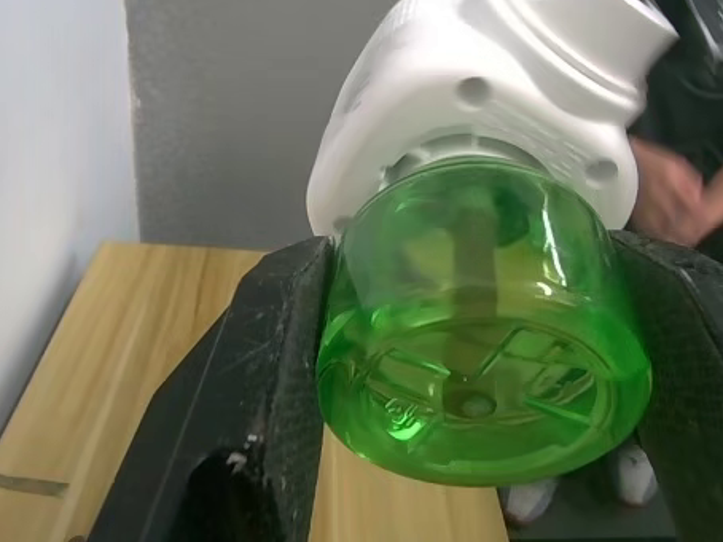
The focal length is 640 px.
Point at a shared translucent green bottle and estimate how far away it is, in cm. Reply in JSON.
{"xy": [476, 316], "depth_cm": 7.5}
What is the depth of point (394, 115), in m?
0.10
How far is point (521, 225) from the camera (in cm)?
8.5
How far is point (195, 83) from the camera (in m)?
0.63
